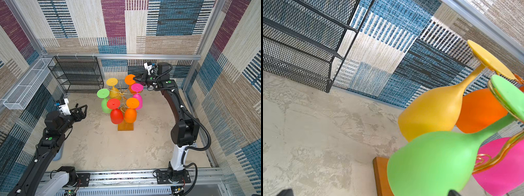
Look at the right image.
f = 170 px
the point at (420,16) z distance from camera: 21 inches
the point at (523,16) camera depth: 24 inches
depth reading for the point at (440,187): 8 inches
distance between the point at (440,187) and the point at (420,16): 18 inches
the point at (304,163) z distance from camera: 14 inches
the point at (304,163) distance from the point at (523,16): 30 inches
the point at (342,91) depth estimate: 23 inches
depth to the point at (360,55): 22 inches
